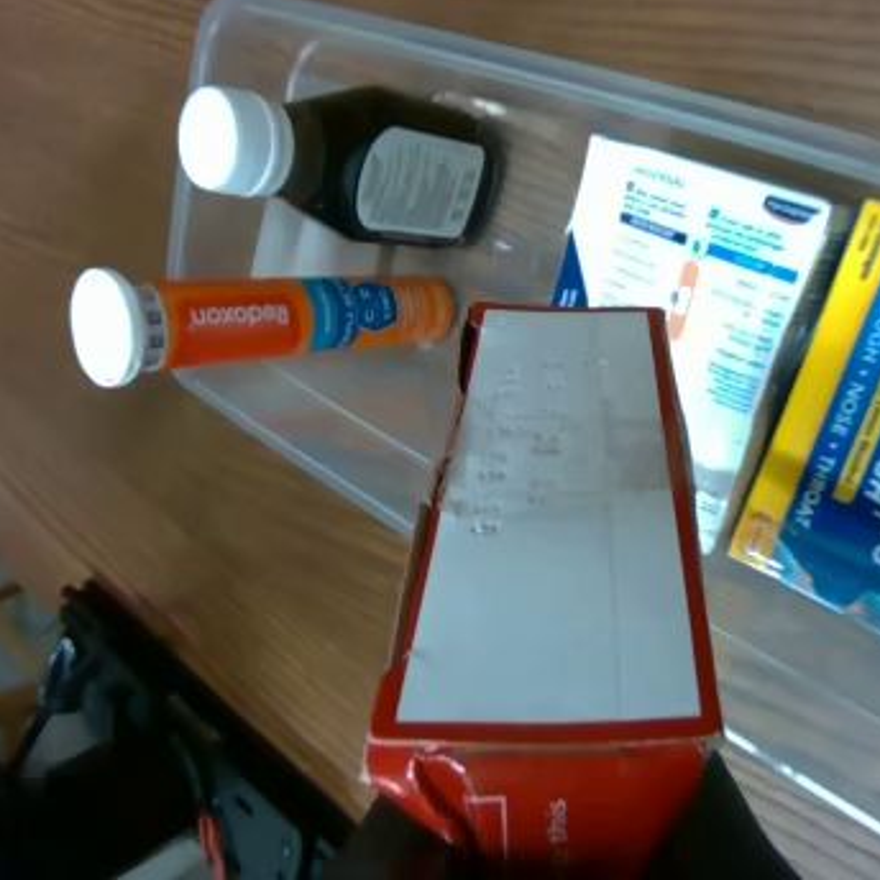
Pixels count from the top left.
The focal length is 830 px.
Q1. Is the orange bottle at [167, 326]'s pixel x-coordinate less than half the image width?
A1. yes

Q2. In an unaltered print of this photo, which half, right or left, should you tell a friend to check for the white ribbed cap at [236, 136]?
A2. left

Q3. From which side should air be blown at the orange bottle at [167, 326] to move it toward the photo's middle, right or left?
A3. left

